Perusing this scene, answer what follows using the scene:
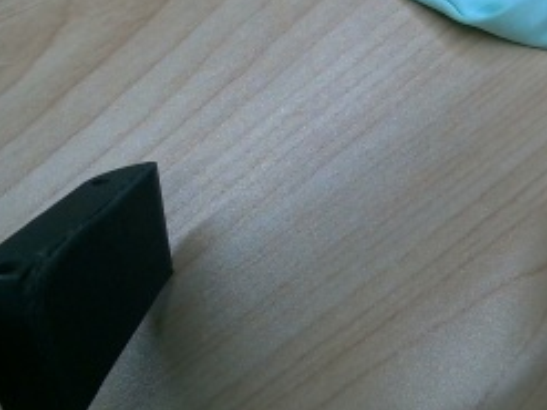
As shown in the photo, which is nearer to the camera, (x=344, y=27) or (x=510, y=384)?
(x=510, y=384)

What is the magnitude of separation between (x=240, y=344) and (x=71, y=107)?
0.230 ft

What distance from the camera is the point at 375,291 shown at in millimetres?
95

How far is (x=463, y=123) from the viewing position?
0.106 meters

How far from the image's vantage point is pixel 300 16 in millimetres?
124

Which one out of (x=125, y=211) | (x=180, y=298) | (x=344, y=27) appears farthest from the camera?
(x=344, y=27)

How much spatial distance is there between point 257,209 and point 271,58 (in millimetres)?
40

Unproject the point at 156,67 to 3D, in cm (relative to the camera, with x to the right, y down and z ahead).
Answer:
(-2.9, -3.4, 12.3)

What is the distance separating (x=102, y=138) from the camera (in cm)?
11.7

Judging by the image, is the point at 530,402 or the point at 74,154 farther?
the point at 74,154

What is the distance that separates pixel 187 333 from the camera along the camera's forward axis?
0.097m

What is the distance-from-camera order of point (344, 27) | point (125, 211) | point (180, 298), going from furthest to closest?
1. point (344, 27)
2. point (180, 298)
3. point (125, 211)

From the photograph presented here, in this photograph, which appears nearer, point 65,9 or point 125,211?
point 125,211

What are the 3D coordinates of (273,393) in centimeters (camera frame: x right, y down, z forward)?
(0.0, 3.4, 9.1)

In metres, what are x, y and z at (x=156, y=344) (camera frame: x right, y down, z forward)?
(-0.022, 0.027, 0.098)

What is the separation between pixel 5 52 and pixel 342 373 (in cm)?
11.4

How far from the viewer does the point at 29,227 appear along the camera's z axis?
0.072 meters

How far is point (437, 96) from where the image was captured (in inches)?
4.29

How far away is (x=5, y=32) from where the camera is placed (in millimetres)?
134

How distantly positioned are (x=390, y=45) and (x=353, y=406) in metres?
0.083

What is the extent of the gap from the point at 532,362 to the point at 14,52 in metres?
0.140

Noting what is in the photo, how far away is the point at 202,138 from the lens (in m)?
0.114
